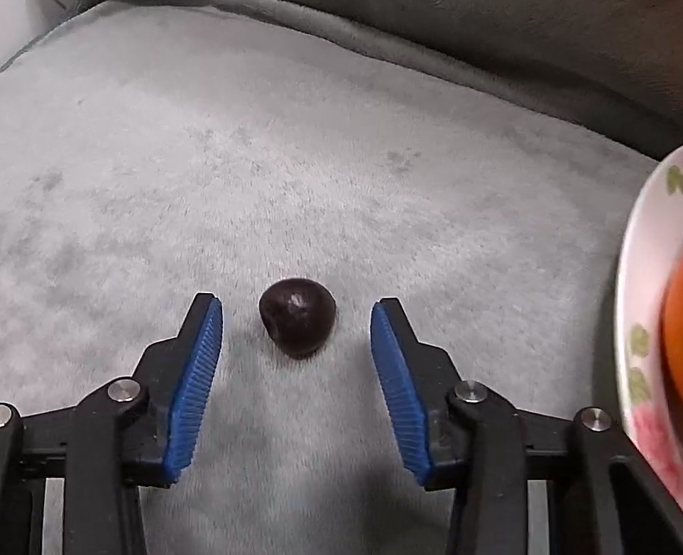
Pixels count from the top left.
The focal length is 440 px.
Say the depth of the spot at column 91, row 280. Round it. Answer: 0.16 m.
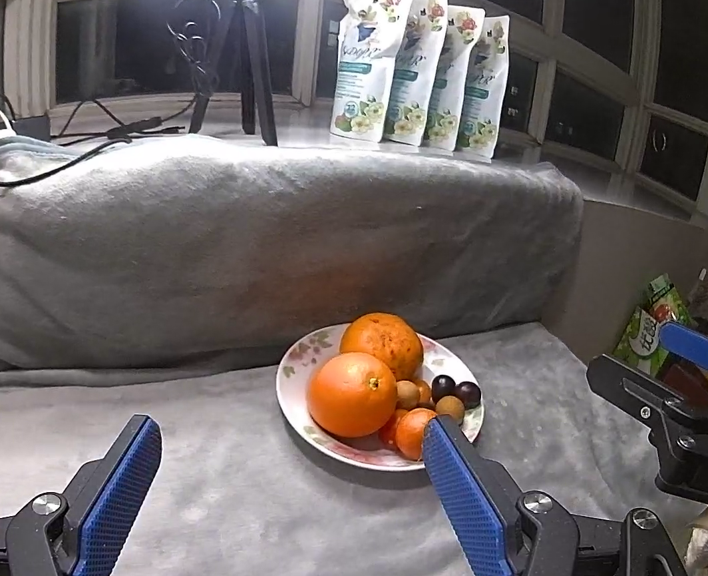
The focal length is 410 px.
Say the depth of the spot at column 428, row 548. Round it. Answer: 0.24 m.
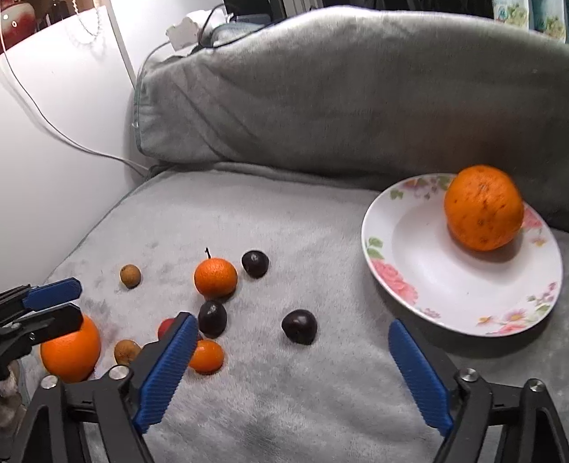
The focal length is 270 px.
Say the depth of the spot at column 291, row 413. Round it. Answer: 0.14 m.
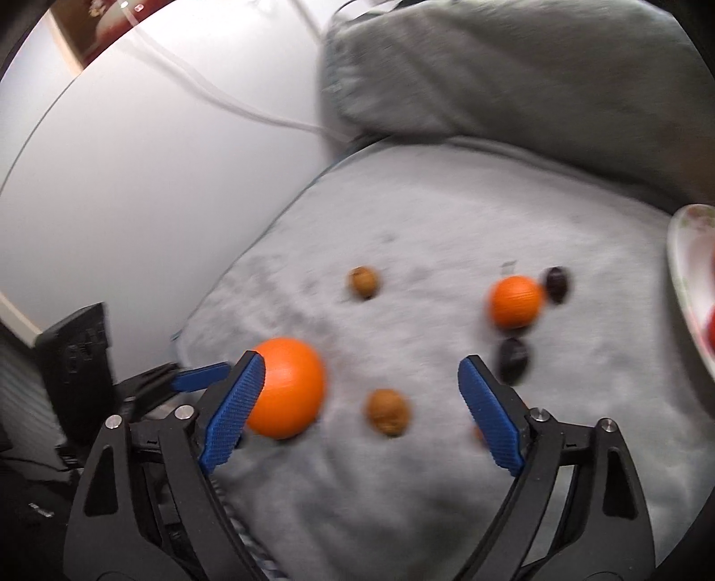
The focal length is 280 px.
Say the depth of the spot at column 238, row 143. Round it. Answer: 0.32 m.
